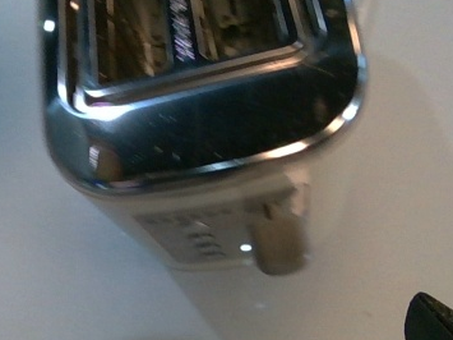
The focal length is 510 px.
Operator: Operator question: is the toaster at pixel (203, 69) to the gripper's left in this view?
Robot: nope
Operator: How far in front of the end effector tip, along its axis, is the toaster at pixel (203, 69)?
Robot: about 0.154 metres
